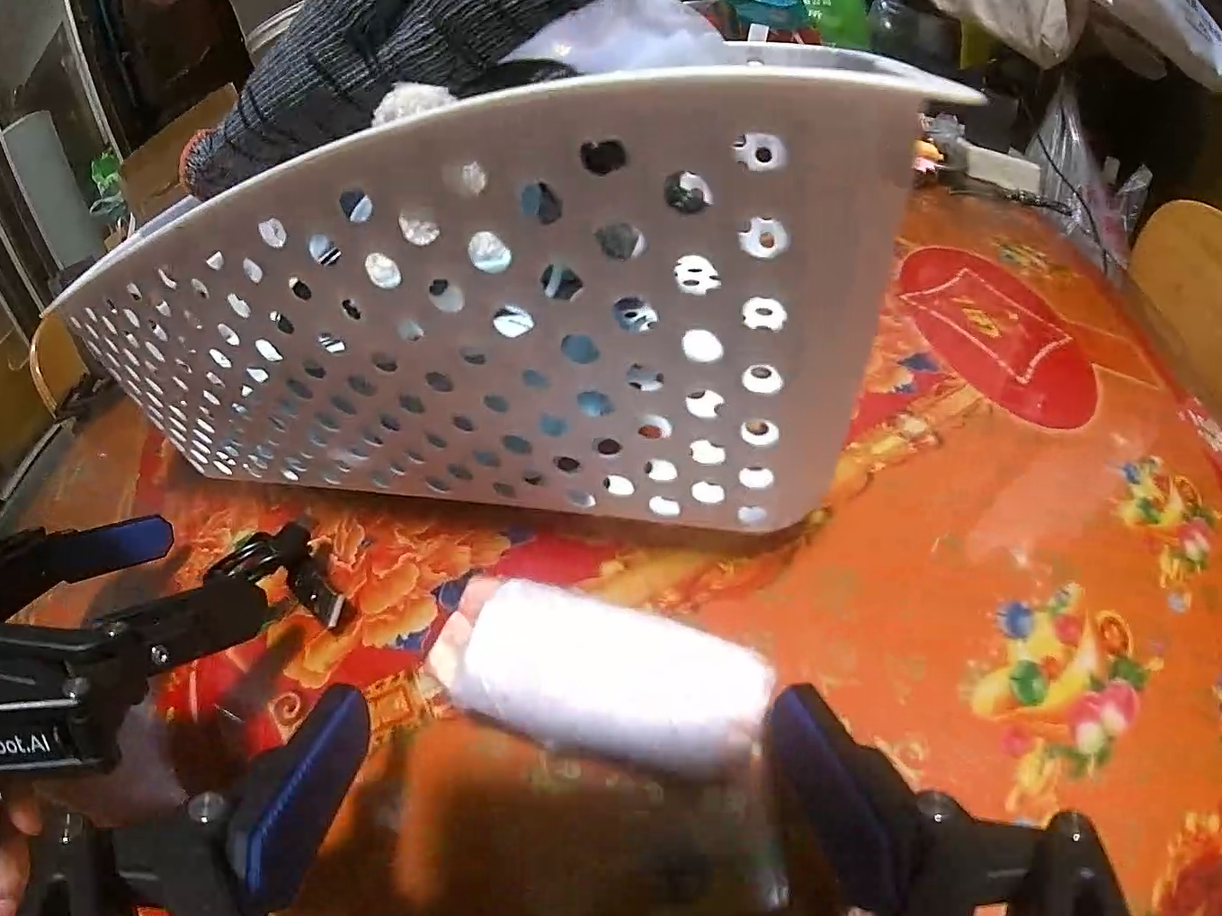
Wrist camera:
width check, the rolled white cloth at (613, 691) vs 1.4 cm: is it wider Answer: Yep.
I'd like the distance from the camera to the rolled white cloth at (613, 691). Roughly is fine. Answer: 11 cm.
